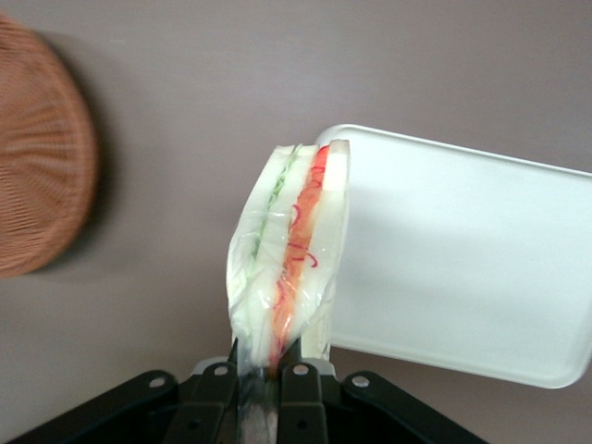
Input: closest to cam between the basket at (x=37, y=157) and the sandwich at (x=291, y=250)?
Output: Pretty sure it's the sandwich.
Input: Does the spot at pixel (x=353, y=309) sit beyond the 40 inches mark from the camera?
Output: no
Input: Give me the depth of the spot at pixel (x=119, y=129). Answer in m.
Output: It's about 0.416 metres away.
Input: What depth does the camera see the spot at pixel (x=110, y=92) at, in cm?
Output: The depth is 40.8 centimetres.
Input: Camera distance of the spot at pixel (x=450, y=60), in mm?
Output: Looks like 381 millimetres.
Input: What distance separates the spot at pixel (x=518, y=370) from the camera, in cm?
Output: 45.6 centimetres.
